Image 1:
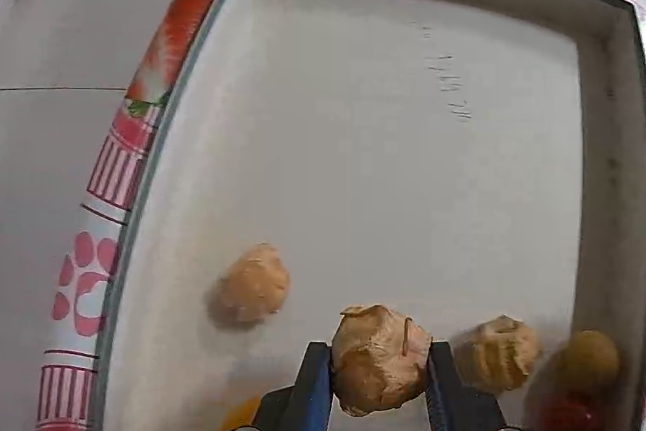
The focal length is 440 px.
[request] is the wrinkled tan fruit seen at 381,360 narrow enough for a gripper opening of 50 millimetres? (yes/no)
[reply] Yes
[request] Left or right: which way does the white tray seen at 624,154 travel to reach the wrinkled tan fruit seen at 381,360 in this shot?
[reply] Left
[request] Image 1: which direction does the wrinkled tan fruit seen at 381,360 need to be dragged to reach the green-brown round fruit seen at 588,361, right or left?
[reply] Right
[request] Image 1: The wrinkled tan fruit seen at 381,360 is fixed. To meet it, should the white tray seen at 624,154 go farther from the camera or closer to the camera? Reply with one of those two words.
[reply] Closer
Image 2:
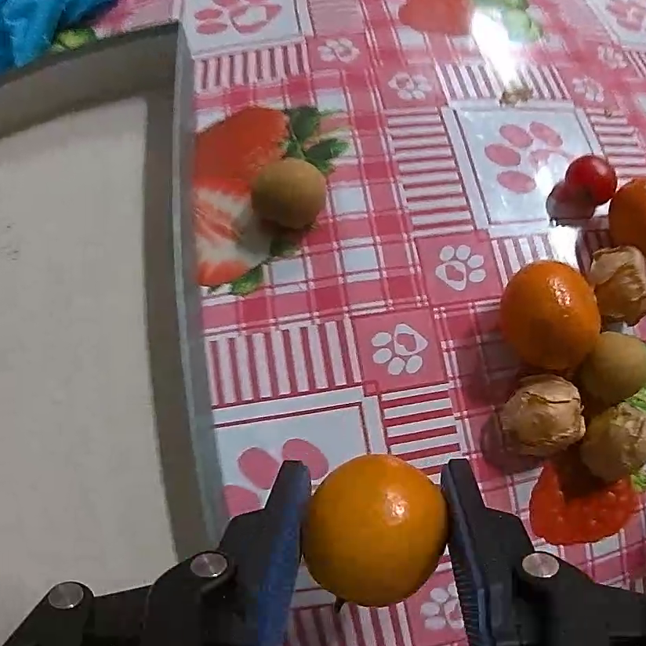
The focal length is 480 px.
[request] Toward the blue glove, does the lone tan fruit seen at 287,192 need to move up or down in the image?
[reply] Up
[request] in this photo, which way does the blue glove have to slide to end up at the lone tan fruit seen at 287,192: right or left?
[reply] Right
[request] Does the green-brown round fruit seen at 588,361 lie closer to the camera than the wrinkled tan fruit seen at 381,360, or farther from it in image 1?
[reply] Farther
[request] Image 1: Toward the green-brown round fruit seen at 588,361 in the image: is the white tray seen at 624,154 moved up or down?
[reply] Down
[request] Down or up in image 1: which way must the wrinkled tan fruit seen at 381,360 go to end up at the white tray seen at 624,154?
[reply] Up
